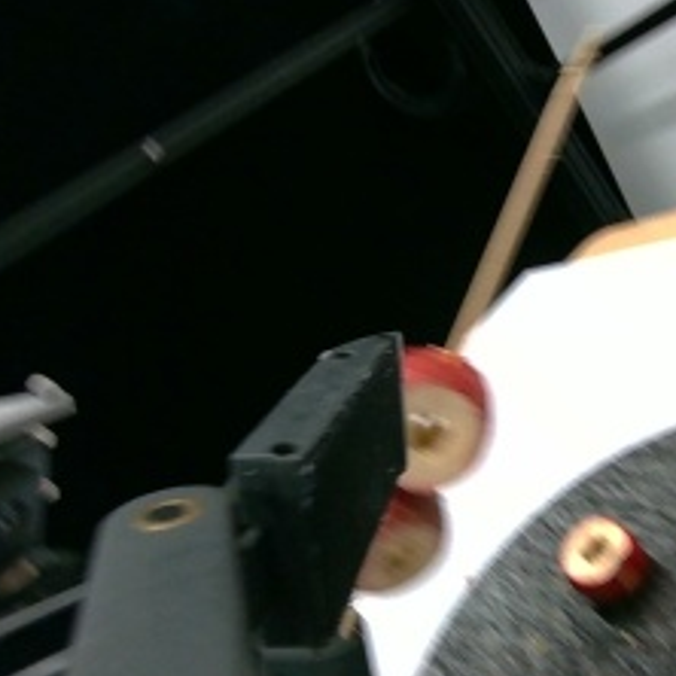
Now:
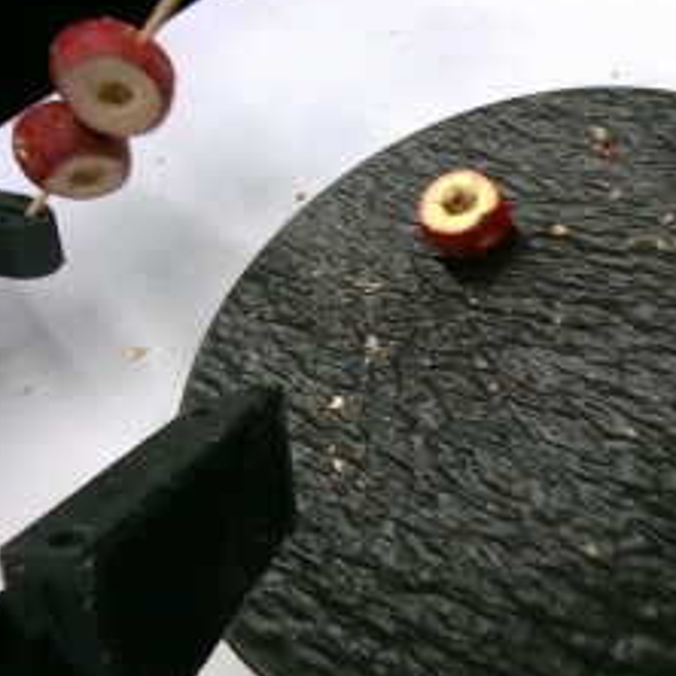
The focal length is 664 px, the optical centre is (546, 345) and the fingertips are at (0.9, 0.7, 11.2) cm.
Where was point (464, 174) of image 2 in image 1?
[596, 524]
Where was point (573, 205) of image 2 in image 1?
out of view
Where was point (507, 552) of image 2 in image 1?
out of view
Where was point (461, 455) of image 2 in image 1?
out of view
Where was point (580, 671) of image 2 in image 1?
out of view
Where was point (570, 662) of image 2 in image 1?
out of view
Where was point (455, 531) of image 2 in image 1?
out of view
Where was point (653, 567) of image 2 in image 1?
out of view
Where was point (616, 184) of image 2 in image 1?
out of view
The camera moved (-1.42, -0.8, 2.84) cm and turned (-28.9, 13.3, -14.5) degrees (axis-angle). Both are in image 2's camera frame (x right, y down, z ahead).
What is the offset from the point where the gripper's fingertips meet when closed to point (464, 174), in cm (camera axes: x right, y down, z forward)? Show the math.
In image 1: (596, 524)
Lens distortion: small
Corrected for the turn = (596, 524) rotated by (28.9, -13.3, 14.5) degrees = (436, 171)
Parallax in x = 436 - 464 = -28 px
Pixels from centre = 436 - 546 = -110 px
Depth = (focal length * move right - pixels from centre * move ahead) / parallax = (664 * (-1.42) - (-110) * 2.84) / (-28) = (-942.88 - (-312.4)) / (-28) = -630.48 / (-28) = 22.5 cm
Right of the camera = (x - centre x) * depth / focal length = (464 - 546) * 22.5 / 664 = -2.8 cm
Down from the camera = (y - centre y) * depth / focal length = (174 - 345) * 22.5 / 664 = -5.8 cm
Offset = (right, down, depth) - fingertips = (-2.8, -5.8, 22.5) - (0.9, 0.7, 11.2) = (-3.7, -6.5, 11.3) cm
Would the fingertips close on that exact spot? no
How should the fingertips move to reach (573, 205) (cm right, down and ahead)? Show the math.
In image 1: out of view, so can't triangulate
Depth ~ 22.3 cm
Right of the camera = (x - centre x) * depth / focal length = (573 - 546) * 22.3 / 664 = 0.9 cm
Down from the camera = (y - centre y) * depth / focal length = (205 - 345) * 22.3 / 664 = -4.7 cm
Offset = (right, down, depth) - fingertips = (0.9, -4.7, 22.3) - (0.9, 0.7, 11.2) = (0.0, -5.4, 11.1) cm
Would the fingertips close on that exact spot? no
